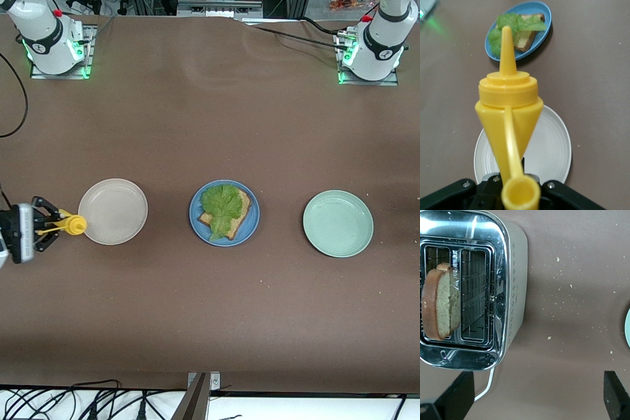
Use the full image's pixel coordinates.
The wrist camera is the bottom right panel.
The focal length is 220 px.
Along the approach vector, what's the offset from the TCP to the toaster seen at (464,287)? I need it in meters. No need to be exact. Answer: Approximately 0.17 meters.
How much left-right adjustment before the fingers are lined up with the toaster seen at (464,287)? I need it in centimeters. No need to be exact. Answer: My estimate is 13 centimeters to the left.
